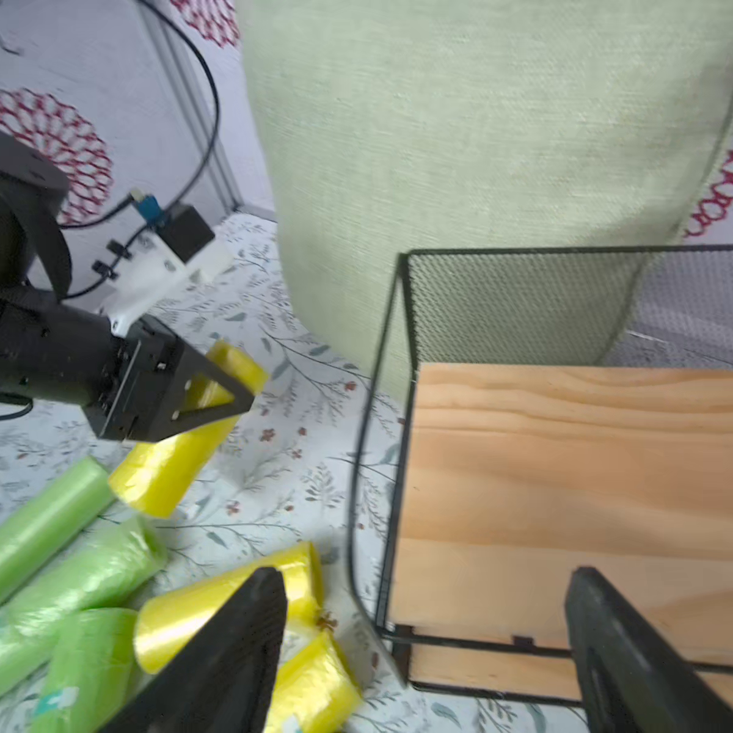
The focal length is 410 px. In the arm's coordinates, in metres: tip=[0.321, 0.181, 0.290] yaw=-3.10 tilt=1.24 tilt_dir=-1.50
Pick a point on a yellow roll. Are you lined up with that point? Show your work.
Yellow roll: pixel (150, 482)
Where the gripper would land if lowered vertically: (449, 683)
Offset right in the picture ≈ -0.213 m
Offset up in the picture ≈ 0.116 m
Picture right, in the arm's axes = (cos(yaw), sin(yaw)) = (cos(-3.10), sin(-3.10)) = (-0.999, -0.042)
Picture up, in the arm's axes = (-sin(yaw), cos(yaw)) = (0.042, -0.999)
Move = offset right × picture right + offset up × picture up = -0.213 × (-0.999, -0.042) + 0.116 × (0.042, -0.999) = (0.218, -0.107) m
Target = tip + move = (0.321, 0.181) + (0.218, -0.107) = (0.539, 0.074) m
Length of the move = √(0.218² + (-0.107)²) = 0.243 m
Lined up (within 0.02 m)? 0.243 ≥ 0.02, so no
